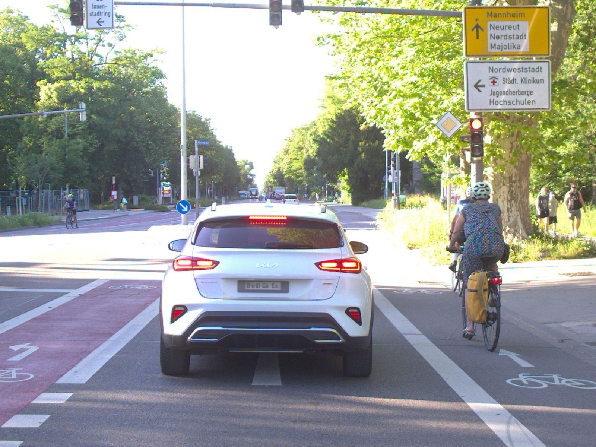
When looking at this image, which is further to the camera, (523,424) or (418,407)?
(418,407)

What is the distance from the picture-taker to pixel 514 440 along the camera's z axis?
27.4 ft

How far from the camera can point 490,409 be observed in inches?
378

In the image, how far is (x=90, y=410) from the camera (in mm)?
9235

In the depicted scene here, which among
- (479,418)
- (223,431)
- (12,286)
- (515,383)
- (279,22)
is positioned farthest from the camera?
(279,22)

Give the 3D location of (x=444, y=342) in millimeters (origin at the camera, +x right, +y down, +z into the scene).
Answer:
(1606, 1303, 14033)

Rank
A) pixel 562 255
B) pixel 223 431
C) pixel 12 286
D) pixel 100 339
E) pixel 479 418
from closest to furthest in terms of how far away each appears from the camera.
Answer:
pixel 223 431 < pixel 479 418 < pixel 100 339 < pixel 12 286 < pixel 562 255

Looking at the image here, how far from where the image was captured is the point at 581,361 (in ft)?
41.4

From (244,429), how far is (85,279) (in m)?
15.0

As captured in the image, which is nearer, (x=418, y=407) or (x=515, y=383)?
(x=418, y=407)

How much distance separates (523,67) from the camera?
2634 centimetres

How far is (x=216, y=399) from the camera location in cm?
991

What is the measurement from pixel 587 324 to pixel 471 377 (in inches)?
197

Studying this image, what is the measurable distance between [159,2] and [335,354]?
57.3 feet

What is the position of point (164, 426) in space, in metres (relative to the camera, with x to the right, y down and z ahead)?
(-0.91, 1.36, 8.65)

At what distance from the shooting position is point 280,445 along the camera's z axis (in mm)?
7952

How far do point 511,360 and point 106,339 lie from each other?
433 centimetres

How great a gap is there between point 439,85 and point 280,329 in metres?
19.1

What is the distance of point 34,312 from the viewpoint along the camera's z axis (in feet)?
55.4

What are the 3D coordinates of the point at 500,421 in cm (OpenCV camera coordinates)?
(144, 140, 909)

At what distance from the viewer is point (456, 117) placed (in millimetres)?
26479

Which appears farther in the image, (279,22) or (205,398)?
(279,22)

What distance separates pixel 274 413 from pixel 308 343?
3.82 ft
